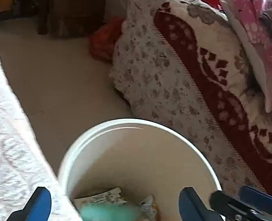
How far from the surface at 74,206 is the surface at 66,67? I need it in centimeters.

I'd say 79.2 cm.

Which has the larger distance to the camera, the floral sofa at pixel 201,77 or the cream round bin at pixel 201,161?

The floral sofa is farther.

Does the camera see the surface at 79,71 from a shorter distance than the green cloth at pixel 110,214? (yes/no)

no

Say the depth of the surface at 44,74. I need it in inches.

Roughly 37.7 in.

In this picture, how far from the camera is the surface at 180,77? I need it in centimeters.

The depth is 64.4 cm.

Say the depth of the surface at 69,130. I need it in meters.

That's 0.774 m.

